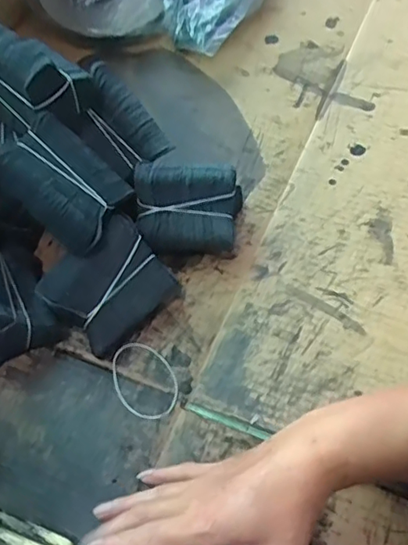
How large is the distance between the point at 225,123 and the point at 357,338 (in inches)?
11.25

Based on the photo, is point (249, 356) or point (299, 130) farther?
point (299, 130)

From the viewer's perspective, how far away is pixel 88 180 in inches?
17.74

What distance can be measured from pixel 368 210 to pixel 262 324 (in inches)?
6.40

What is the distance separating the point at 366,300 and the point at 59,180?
27.4 centimetres

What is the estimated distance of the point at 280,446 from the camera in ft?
1.17

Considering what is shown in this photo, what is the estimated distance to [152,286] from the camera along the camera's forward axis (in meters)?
0.48

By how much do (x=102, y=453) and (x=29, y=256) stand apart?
0.605 feet

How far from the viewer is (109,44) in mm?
681

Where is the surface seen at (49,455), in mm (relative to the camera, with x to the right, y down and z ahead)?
(-118, 140, 432)

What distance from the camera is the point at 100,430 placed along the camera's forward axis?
1.449ft

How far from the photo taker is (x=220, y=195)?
50.0 cm

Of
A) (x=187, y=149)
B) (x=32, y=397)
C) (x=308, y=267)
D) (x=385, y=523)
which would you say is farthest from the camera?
(x=187, y=149)

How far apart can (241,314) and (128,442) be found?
0.15 metres

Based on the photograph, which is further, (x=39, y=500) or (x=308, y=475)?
(x=39, y=500)

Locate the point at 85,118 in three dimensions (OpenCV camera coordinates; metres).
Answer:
(-0.104, -0.135, 0.525)

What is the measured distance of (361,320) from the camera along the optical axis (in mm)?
488

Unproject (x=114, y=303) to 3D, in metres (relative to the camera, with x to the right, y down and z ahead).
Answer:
(-0.072, 0.026, 0.466)

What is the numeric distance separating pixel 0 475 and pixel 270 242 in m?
0.31

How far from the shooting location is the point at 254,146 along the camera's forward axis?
0.61 meters

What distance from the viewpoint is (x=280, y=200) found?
574mm

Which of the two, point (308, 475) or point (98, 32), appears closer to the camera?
point (308, 475)

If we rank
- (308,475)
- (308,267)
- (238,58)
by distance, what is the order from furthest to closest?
1. (238,58)
2. (308,267)
3. (308,475)
